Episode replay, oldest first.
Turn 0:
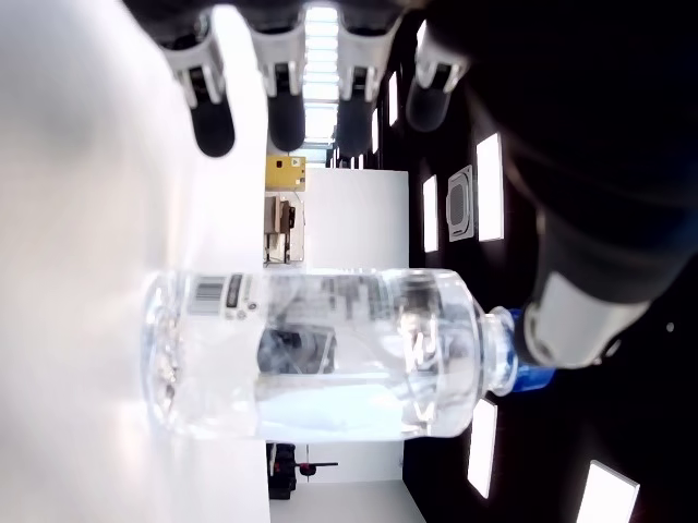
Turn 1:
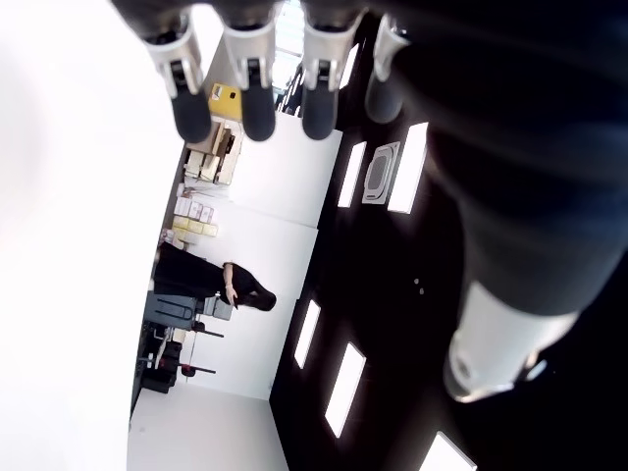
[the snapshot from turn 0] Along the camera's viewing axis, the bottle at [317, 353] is 13.8cm out.
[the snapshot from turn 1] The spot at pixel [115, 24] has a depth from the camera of 16.2cm.
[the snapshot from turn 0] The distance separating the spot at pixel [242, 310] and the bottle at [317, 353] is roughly 2.7cm.
